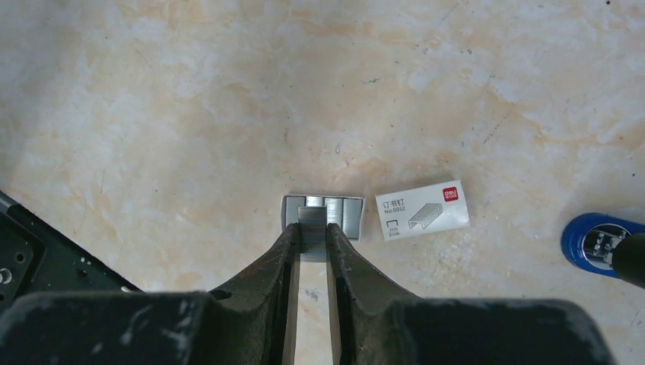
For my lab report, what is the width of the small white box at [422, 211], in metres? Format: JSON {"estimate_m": 0.029}
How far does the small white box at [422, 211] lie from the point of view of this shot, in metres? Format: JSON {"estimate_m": 0.209}
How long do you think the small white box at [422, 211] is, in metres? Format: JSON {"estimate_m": 0.053}
